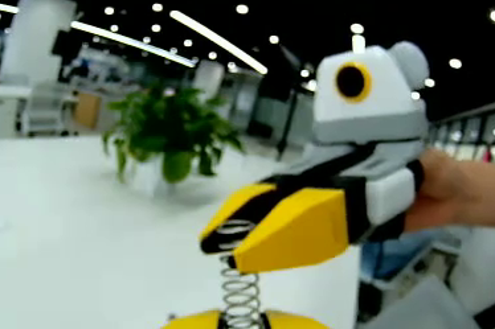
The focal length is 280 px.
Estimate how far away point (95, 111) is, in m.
3.675
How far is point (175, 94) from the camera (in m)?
0.667
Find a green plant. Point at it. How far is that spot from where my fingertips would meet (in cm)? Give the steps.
Where the fingertips would meet: at (245, 311), depth ≈ 11.6 cm
Green plant: at (178, 127), depth ≈ 64.5 cm
Ahead = object depth − fingertip depth = 64.5 − 11.6 = 52.9 cm
Right of the fingertips ≈ -14.4 cm
Down from the fingertips ≈ -18.1 cm
Straight-line distance = √(ahead² + right² + down²) = √(52.9² + (-14.4)² + (-18.1)²) = 57.7 cm
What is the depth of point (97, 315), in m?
0.291
